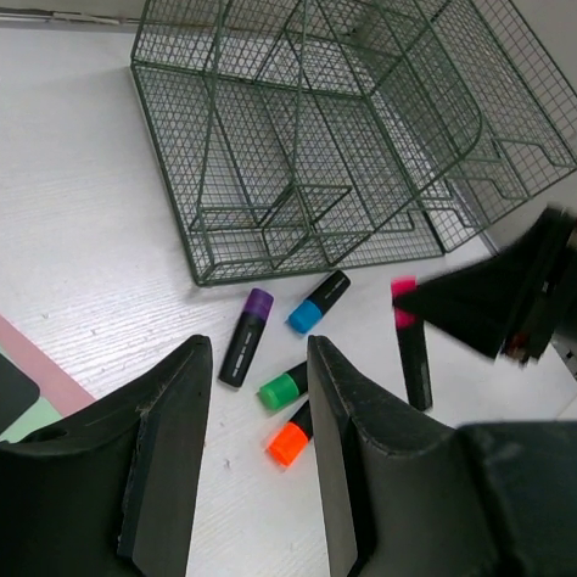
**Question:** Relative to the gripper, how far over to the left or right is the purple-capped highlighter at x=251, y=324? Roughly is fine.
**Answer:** 2 centimetres left

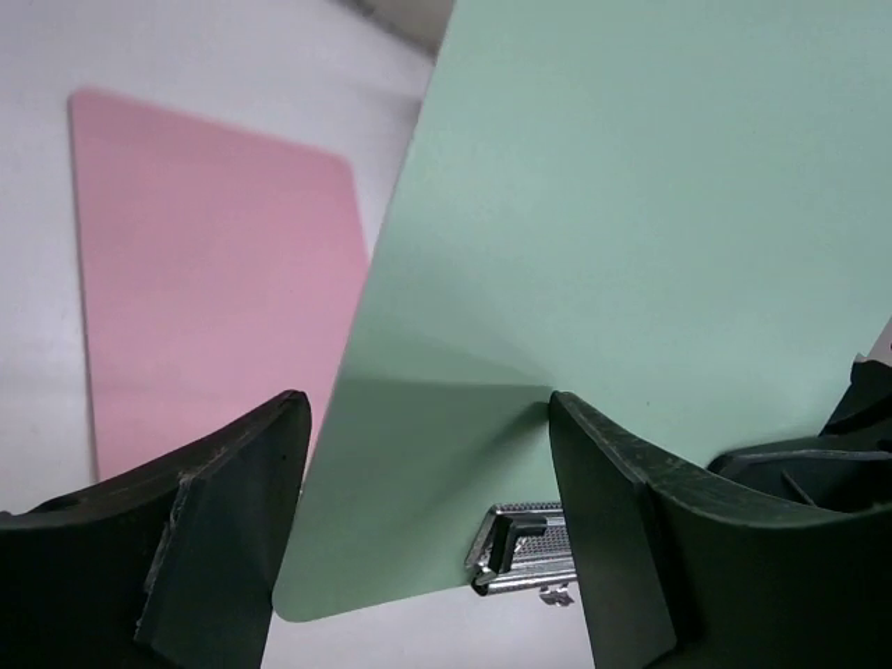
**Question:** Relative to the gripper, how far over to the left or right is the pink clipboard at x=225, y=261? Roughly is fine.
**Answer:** 15 centimetres left

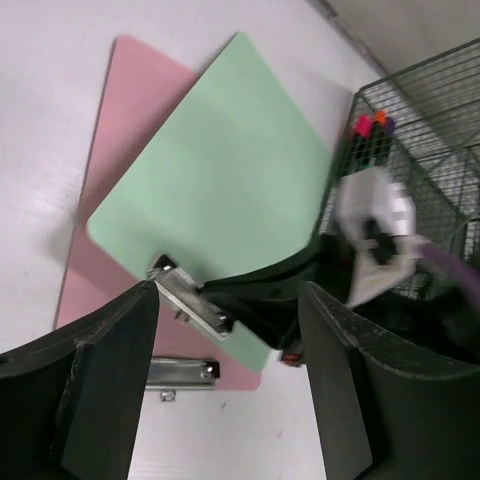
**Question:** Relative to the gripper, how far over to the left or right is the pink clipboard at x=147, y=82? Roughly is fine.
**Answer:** 8 centimetres left

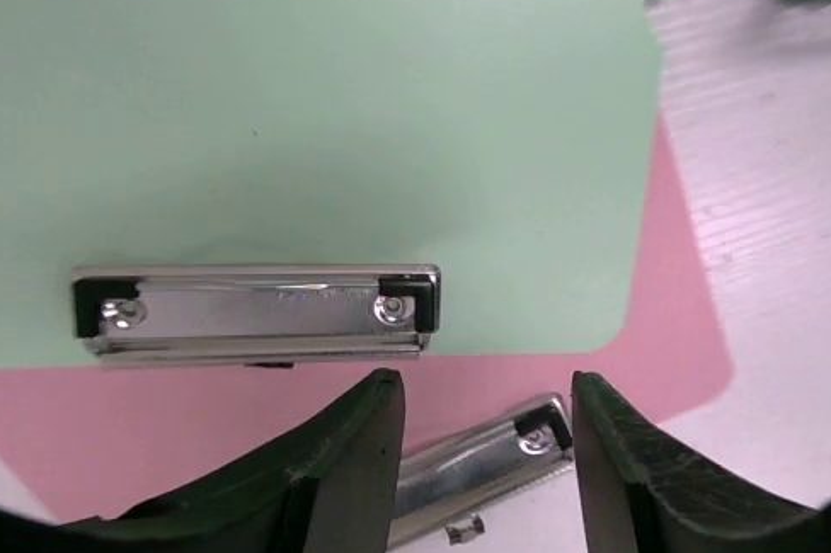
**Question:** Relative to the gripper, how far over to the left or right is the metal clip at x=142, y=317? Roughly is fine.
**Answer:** 10 centimetres left

